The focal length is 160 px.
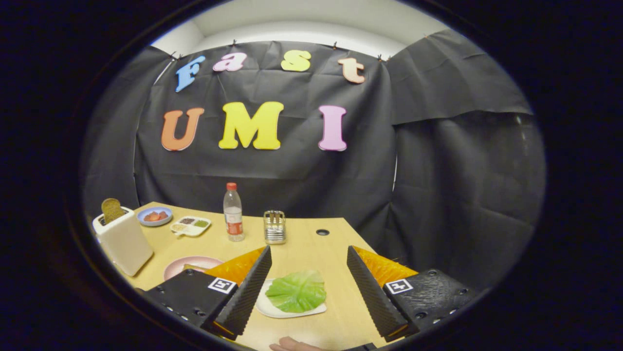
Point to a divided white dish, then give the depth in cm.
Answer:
[191, 225], 45.1 cm

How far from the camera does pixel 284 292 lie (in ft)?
0.824

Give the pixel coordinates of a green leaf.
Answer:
(297, 290)

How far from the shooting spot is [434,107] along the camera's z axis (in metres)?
0.559

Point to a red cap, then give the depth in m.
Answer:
(231, 186), 0.448 m

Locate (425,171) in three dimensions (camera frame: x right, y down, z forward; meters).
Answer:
(0.572, -0.043, 0.676)

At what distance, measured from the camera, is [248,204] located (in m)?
0.820

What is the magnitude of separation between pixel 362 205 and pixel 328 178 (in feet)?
0.949

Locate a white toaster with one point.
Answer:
(123, 239)

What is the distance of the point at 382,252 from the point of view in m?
0.881

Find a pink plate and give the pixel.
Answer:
(175,268)

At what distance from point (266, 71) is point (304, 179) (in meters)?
0.831

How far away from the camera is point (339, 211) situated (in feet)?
3.086

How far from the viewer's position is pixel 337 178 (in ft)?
3.021

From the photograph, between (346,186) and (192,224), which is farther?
(346,186)

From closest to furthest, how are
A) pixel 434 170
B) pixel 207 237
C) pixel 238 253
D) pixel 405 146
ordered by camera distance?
pixel 238 253 < pixel 207 237 < pixel 434 170 < pixel 405 146

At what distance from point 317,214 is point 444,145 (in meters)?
0.848

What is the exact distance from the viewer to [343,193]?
0.928 metres

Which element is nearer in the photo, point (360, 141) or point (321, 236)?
point (321, 236)

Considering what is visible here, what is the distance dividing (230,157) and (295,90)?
23.09 inches

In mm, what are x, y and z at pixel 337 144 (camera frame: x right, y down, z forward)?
(124, -227, 879)

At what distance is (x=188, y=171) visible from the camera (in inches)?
27.37

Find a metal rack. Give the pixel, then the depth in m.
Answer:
[274,227], 0.505 m
